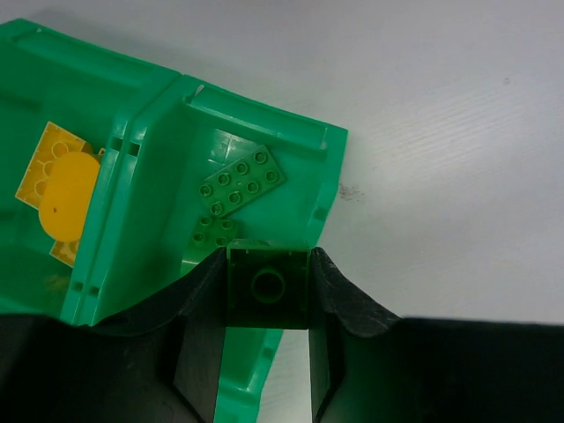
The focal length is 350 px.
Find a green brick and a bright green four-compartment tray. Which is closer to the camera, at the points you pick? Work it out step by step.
Green brick: at (256, 174), depth ≈ 25.9 cm
Bright green four-compartment tray: at (169, 128), depth ≈ 21.5 cm
Compare the depths: 21.5 < 25.9
Closer to the camera: bright green four-compartment tray
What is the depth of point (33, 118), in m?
0.26
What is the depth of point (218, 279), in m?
0.12
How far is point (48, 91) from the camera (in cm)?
25.4
